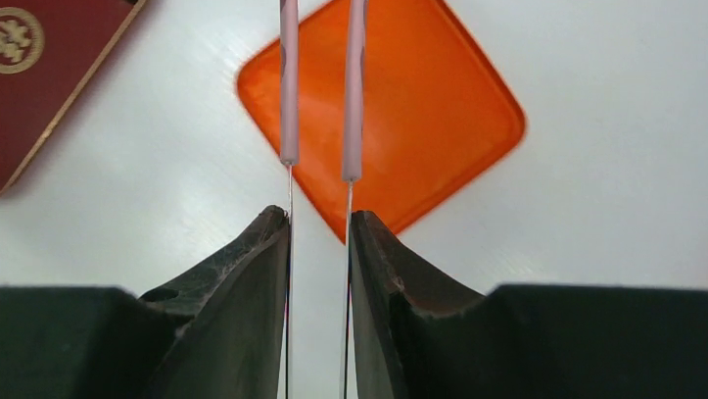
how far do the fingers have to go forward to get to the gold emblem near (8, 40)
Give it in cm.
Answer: 21.8
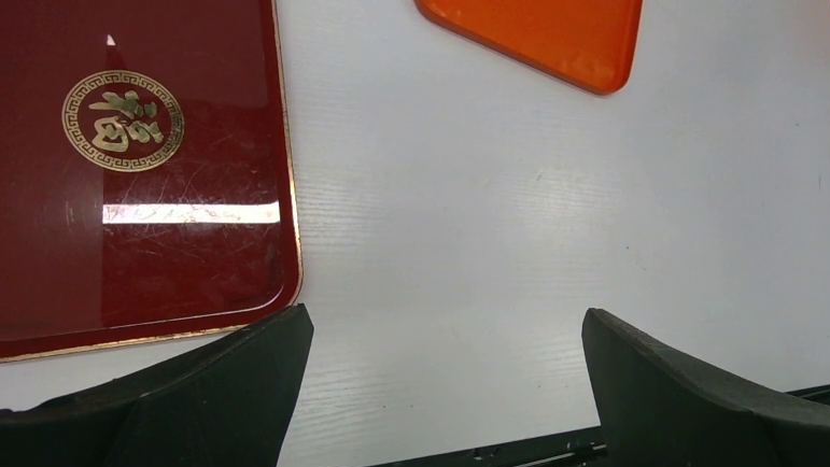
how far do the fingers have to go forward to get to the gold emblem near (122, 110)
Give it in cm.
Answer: 13.8
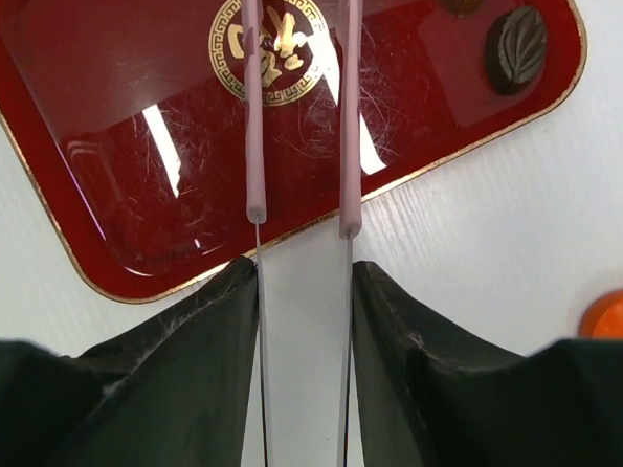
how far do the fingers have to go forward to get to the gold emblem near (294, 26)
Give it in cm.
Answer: 11.4
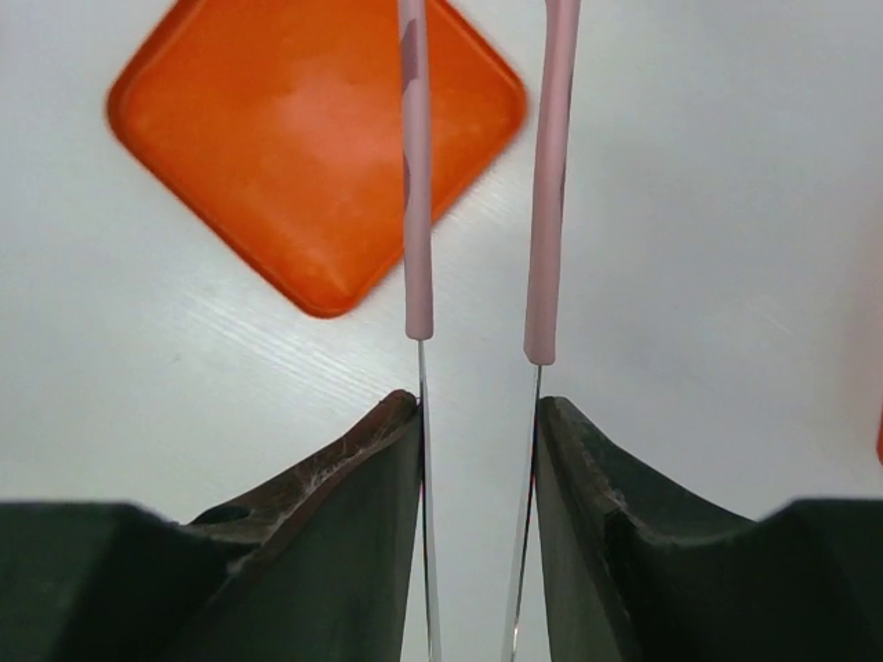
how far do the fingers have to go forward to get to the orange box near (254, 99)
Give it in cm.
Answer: 23.7
